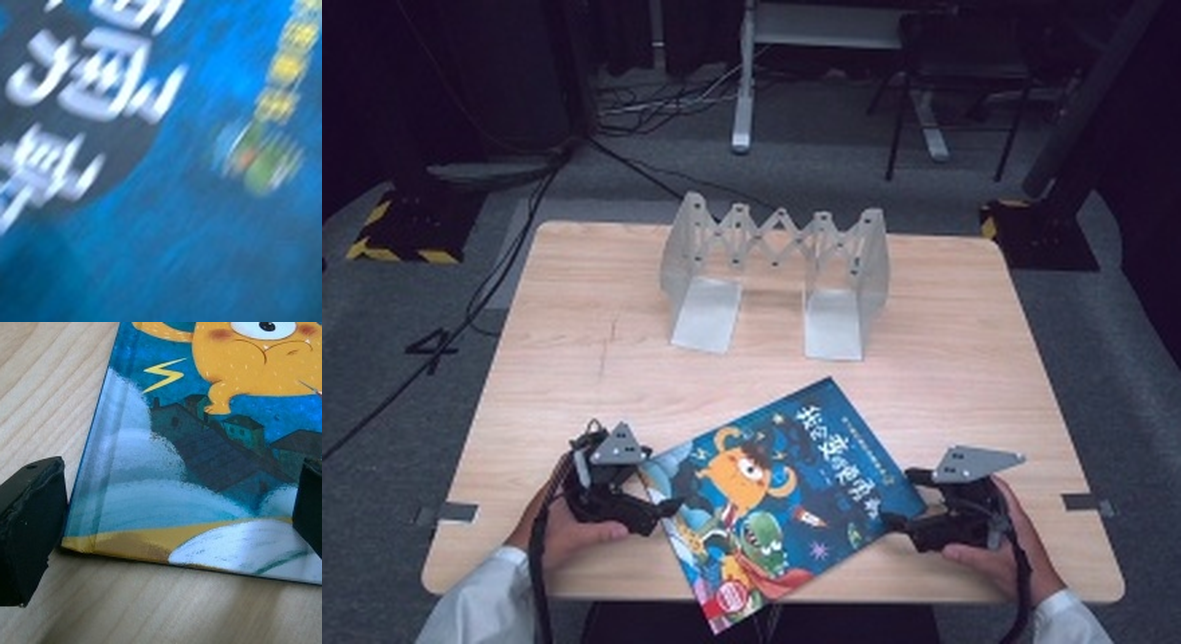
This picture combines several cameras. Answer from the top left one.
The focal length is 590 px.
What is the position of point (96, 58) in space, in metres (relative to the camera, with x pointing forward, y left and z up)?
(0.122, 0.014, 0.022)

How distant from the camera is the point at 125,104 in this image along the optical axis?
0.115 meters

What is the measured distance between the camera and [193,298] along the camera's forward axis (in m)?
0.095

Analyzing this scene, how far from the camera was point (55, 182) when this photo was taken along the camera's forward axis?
4.11 inches

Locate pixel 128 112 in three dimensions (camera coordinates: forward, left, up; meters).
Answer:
(0.114, 0.006, 0.009)

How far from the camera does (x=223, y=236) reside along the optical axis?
10.0 centimetres

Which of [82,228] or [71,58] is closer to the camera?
[82,228]

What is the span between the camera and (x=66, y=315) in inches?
3.70

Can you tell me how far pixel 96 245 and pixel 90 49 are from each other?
0.045 meters

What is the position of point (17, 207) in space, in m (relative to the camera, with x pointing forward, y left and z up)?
(0.102, 0.025, -0.008)

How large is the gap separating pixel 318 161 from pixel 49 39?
62mm

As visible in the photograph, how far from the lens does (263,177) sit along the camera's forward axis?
105mm

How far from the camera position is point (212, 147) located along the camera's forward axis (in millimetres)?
108

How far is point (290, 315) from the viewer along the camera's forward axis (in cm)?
9.5

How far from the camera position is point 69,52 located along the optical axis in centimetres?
12.4

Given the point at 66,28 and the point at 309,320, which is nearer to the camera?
the point at 309,320

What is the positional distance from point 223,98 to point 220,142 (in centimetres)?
1.1

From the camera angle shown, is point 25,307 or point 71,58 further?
point 71,58

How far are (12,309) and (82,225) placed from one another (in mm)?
18
